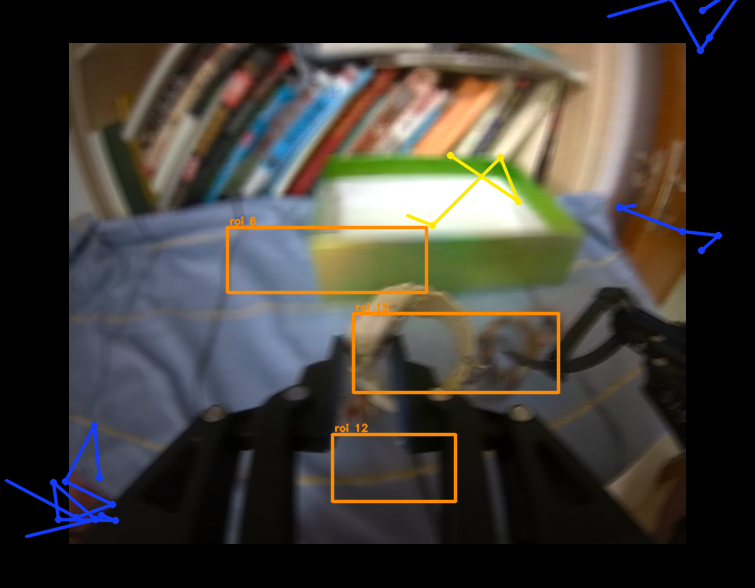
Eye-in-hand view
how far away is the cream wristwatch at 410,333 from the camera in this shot 230 mm
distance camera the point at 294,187 362 mm
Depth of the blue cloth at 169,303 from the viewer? 249 mm
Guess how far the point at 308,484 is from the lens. 141 mm
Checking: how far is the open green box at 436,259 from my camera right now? 221 mm
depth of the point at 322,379 87 mm
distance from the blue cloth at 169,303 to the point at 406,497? 310 mm
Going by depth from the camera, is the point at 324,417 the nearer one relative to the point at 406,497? yes
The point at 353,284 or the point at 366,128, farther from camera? the point at 366,128
